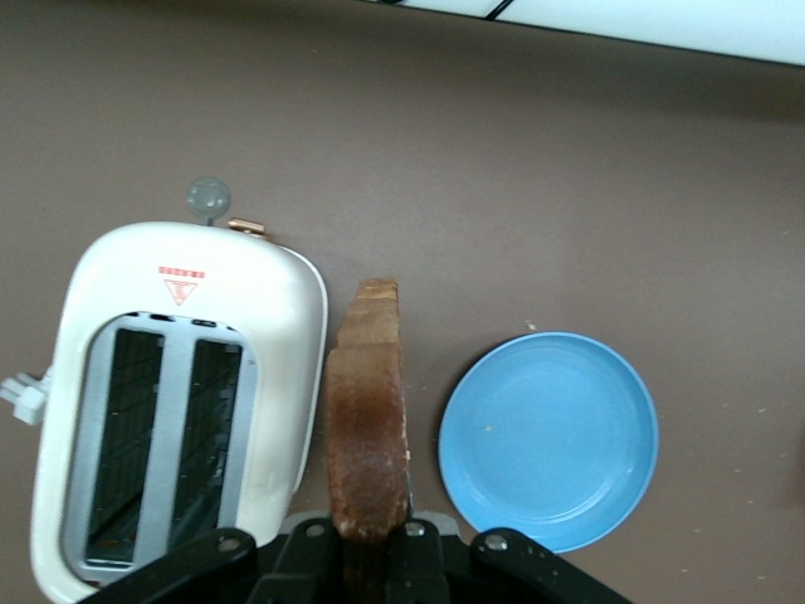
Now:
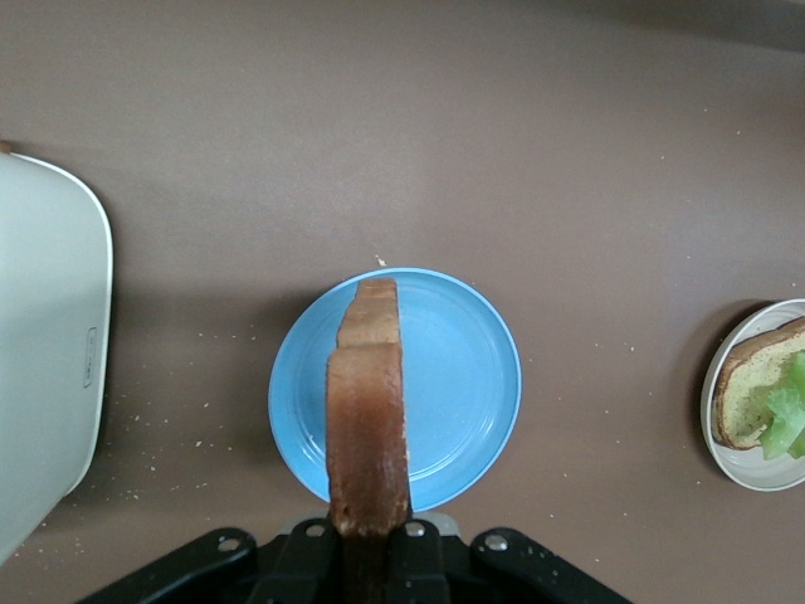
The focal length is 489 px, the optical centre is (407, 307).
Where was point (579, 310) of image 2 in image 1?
[707, 371]
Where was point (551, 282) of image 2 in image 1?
[681, 346]
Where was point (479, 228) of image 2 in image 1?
[615, 297]
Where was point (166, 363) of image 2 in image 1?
hidden
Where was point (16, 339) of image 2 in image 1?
[305, 384]
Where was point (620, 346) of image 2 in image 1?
[749, 407]
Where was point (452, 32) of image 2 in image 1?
[592, 135]
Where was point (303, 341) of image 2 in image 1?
[468, 392]
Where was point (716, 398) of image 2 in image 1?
out of view
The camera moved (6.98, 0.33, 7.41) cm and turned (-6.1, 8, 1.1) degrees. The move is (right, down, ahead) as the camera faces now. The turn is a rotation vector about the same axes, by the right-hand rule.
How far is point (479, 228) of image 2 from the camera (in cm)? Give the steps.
In image 1: (615, 297)
Lens distortion: small
Without the rotation = (615, 297) rotated by (6.1, -8, -1.1) degrees = (539, 243)
Disparity in x = 539 - 479 = 60 px
Pixels from centre = 539 - 407 = 132 px
Depth = (focal length * move right - pixels from centre * move ahead) / disparity = (489 * 6.98 - 132 * 7.41) / 60 = (3413.22 - 978.12) / 60 = 2435.1 / 60 = 40.6 cm
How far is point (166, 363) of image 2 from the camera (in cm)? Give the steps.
In image 1: hidden, so can't triangulate
Estimated depth ~ 35.0 cm
